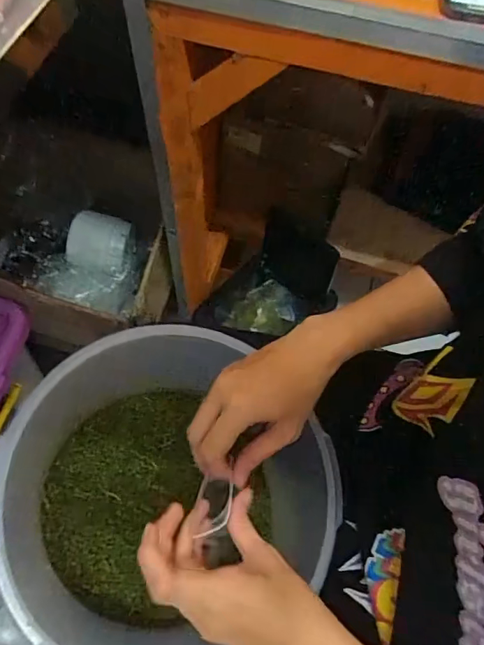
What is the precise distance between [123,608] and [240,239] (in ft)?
2.247

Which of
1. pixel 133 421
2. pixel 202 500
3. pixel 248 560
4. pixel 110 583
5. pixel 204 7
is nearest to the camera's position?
pixel 248 560

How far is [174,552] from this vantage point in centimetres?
31.9

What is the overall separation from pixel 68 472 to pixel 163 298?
39.2 centimetres

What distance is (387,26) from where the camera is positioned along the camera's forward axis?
379 mm

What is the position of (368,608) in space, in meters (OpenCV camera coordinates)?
(0.110, 0.249, 0.410)

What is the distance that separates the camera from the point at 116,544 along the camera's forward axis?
1.566 feet

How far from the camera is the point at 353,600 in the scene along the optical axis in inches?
16.37

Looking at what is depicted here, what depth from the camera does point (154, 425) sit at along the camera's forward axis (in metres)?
0.519

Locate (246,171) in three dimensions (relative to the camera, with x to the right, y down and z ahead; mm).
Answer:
(7, -278, 839)

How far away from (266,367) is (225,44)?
311mm

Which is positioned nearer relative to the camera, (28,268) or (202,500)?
(202,500)

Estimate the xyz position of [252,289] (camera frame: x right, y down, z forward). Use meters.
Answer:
(0.021, -0.067, 0.925)

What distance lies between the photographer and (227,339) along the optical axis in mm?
421

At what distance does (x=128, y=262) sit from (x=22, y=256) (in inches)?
9.58

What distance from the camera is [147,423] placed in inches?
20.45

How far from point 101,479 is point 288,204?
61.0cm

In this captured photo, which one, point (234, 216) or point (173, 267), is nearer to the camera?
point (173, 267)

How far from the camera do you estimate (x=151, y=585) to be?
0.268 metres

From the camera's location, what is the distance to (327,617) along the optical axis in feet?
0.985

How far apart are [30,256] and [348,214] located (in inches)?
24.53

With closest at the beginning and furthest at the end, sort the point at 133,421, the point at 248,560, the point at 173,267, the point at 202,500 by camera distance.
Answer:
the point at 248,560
the point at 202,500
the point at 133,421
the point at 173,267

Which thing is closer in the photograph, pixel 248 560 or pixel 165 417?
pixel 248 560
